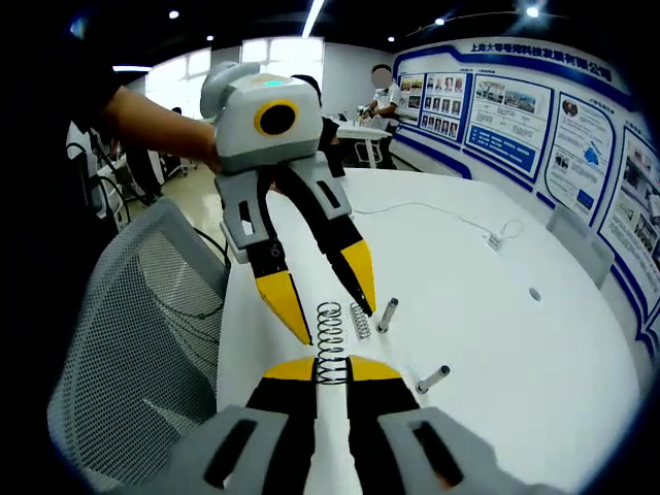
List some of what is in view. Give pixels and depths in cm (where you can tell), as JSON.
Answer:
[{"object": "thin wire spring", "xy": [330, 341]}, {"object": "mesh chair", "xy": [135, 341]}, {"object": "short metal pin", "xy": [387, 315], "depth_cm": 24.5}]

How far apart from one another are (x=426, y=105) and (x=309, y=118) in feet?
12.62

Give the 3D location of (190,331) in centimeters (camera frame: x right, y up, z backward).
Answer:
(-19.7, -10.4, -23.8)

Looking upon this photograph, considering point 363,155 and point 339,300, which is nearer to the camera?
point 339,300

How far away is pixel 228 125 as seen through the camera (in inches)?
3.98

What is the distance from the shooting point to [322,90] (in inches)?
135.64

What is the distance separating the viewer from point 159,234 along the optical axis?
221 millimetres

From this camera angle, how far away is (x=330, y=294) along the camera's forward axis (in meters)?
0.31

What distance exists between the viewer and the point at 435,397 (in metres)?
0.19

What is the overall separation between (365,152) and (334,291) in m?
2.29

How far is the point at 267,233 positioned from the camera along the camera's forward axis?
0.433 feet

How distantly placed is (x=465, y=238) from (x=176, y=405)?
0.63 meters

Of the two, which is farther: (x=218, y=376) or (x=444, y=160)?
(x=444, y=160)

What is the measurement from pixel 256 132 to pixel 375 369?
147 millimetres

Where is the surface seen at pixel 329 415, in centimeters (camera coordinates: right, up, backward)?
(-0.5, -16.6, -18.2)

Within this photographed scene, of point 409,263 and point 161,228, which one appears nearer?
point 161,228

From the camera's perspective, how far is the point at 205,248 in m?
0.30

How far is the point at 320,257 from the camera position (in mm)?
375
